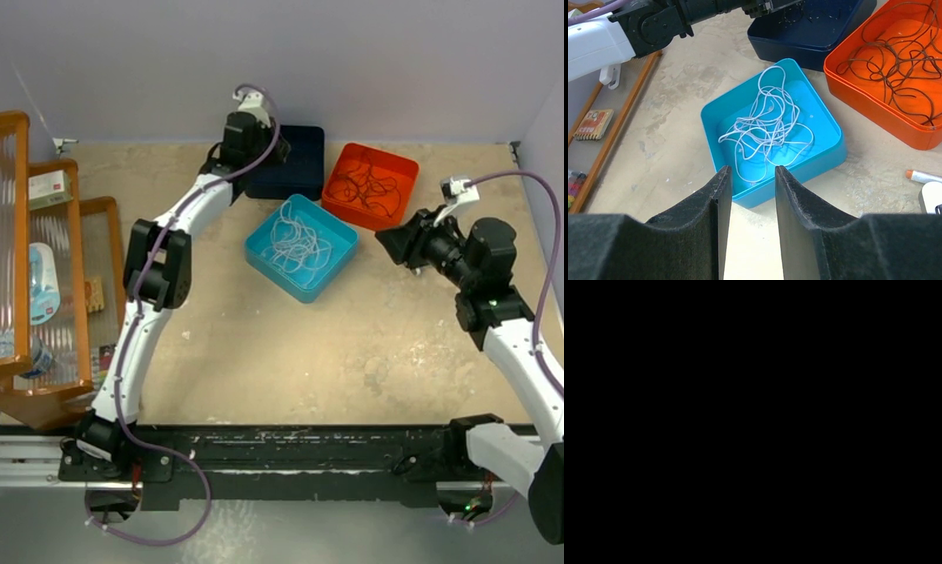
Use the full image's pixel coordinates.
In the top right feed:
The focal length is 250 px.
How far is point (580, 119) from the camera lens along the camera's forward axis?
0.666m

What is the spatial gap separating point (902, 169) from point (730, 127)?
28.3 centimetres

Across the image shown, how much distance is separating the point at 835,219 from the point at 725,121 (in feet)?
1.382

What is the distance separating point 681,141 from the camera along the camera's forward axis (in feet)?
1.672

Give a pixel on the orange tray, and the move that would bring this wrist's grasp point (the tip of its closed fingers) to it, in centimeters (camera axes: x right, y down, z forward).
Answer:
(877, 111), offset (16.5, -5.6, 18.9)

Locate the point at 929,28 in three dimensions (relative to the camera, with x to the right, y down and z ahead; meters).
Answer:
(0.275, -0.176, 0.398)

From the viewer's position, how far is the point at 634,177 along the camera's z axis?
20.46 inches

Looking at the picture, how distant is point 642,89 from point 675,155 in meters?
0.254

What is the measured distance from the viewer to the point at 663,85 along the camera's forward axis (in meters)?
0.620

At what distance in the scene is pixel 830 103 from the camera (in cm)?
41.3

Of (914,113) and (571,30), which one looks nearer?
(571,30)

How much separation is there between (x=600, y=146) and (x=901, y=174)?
0.616 m

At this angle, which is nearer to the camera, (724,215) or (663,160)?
(724,215)

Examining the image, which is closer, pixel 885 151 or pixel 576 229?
pixel 576 229

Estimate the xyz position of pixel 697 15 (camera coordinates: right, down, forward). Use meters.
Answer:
(-0.075, -0.165, 0.337)

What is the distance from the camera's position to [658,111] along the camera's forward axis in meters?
0.583

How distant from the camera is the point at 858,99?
35.6 cm

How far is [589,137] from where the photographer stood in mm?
600

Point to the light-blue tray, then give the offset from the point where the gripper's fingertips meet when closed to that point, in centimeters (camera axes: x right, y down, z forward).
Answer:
(830, 158), offset (10.1, 0.7, 18.5)
